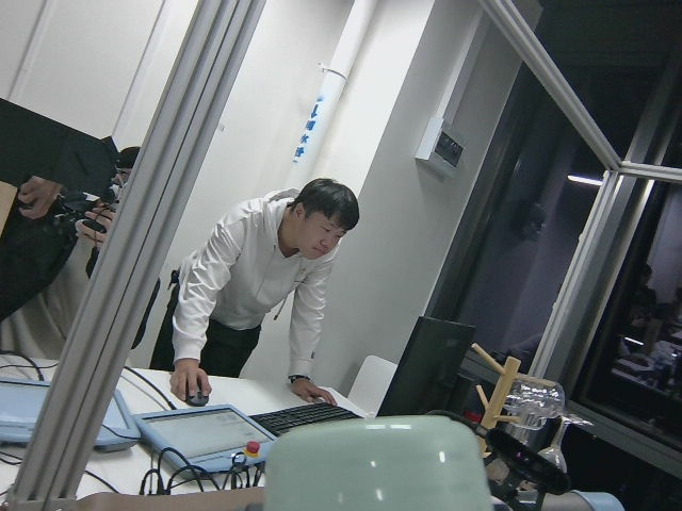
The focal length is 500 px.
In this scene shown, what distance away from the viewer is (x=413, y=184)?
2.777 m

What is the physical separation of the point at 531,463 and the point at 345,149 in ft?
7.393

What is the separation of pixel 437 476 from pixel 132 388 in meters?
1.257

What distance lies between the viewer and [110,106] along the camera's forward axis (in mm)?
2060

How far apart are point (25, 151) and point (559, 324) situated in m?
1.354

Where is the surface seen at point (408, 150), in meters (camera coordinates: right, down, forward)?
(0.360, -0.579, 2.659)

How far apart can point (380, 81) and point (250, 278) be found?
1.369 meters

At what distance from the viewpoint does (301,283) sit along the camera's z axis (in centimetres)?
185.8

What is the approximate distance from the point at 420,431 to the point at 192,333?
143.5 centimetres

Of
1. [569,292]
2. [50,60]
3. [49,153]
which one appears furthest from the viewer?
[50,60]

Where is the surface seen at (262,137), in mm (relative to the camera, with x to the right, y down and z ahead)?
(-418, -640, 2630)

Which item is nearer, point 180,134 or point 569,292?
point 180,134

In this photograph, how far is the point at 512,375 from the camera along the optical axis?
37.35 inches

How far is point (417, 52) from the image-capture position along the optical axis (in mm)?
2491

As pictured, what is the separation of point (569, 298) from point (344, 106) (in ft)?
5.579

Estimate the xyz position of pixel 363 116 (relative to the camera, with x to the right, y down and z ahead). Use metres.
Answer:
(0.116, -0.738, 2.576)

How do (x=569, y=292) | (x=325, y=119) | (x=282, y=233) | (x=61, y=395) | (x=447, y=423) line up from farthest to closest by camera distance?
(x=325, y=119)
(x=282, y=233)
(x=569, y=292)
(x=61, y=395)
(x=447, y=423)

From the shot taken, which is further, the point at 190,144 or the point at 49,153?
the point at 49,153

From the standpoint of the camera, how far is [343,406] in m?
1.727

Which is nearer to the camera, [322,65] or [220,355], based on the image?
[220,355]

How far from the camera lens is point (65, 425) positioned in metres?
0.544

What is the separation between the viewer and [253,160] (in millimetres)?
2628

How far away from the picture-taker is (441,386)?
123.8 centimetres
